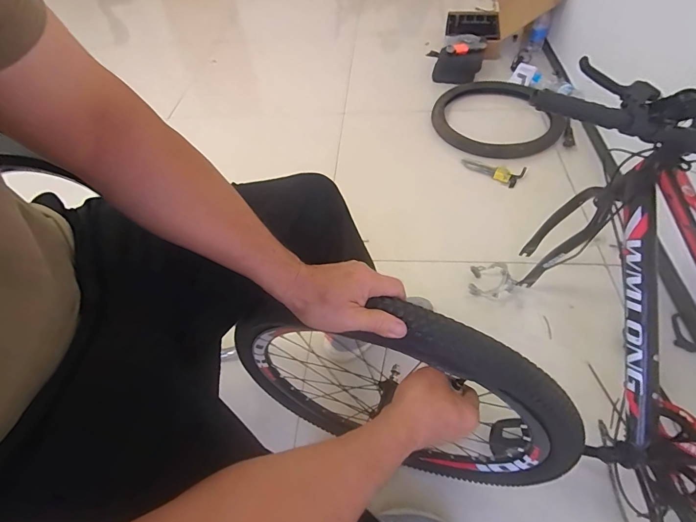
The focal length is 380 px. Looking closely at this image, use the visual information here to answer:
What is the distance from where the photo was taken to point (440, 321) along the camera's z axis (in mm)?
402

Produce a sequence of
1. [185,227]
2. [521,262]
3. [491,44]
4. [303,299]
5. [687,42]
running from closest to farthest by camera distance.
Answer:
[185,227] → [303,299] → [521,262] → [687,42] → [491,44]

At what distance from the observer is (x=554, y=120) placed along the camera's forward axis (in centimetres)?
141.5

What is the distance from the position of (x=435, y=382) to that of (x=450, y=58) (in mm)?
1618

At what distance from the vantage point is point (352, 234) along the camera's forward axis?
0.69 meters

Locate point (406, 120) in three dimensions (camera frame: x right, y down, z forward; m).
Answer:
(0.250, -0.605, 1.644)

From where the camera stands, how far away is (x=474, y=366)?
39.7 centimetres

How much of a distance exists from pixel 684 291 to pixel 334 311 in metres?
0.96

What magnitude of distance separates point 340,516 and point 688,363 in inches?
38.65

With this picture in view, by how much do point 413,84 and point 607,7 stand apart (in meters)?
0.94

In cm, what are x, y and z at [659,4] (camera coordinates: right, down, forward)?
(124.2, -102.5, 152.1)

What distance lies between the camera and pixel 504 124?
1.52 m

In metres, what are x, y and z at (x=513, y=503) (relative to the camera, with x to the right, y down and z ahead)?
(0.332, 0.485, 0.763)

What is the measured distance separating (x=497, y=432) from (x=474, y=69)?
4.801 feet

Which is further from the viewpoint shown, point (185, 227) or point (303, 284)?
point (303, 284)

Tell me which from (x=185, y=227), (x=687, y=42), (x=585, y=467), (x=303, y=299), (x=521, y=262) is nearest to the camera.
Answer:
(x=185, y=227)

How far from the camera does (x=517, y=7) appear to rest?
1.80m

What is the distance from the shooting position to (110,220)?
1.491 feet

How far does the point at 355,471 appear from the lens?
30.0cm

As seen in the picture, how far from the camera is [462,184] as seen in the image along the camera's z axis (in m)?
1.40

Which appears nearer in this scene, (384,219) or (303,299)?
(303,299)

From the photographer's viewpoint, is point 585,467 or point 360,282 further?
point 585,467

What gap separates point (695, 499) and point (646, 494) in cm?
6.6
